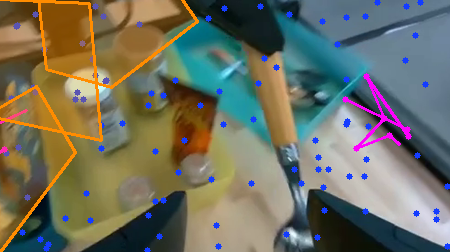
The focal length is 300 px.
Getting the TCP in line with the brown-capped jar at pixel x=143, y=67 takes 10.9 cm left and 2.9 cm up.
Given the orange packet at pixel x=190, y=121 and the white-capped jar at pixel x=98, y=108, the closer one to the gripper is the orange packet.
